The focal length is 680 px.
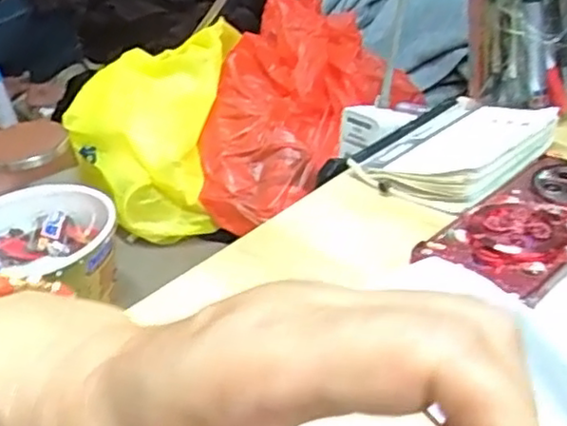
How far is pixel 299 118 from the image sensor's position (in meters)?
0.766

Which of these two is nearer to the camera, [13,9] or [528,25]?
[528,25]

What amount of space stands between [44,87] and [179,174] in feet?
6.151

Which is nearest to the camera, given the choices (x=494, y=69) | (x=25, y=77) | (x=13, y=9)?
(x=494, y=69)

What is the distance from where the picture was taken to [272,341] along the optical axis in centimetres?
13.7

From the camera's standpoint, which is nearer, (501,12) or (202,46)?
(501,12)

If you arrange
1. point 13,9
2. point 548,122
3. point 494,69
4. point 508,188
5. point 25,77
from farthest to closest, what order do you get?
point 25,77 > point 13,9 > point 494,69 > point 548,122 > point 508,188

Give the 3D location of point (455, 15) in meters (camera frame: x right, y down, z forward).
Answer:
(0.217, -0.249, 0.860)

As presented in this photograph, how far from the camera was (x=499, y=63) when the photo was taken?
55.8 cm

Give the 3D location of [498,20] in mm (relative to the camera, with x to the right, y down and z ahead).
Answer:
(170, -152, 540)

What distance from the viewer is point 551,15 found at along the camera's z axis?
0.516m

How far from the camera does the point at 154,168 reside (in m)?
0.728

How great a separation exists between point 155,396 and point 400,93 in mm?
629

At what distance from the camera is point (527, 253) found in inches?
15.63

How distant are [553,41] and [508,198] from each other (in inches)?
6.06

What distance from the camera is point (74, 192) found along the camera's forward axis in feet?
2.162

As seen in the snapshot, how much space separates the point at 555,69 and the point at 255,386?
19.32 inches

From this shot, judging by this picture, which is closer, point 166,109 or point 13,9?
point 166,109

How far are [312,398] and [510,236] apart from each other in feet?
1.004

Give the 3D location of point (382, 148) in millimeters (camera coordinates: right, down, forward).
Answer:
(73, -47, 506)

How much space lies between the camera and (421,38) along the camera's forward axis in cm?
88.3

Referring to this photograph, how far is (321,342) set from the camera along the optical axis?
0.134 m

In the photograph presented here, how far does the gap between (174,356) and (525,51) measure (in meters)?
0.464
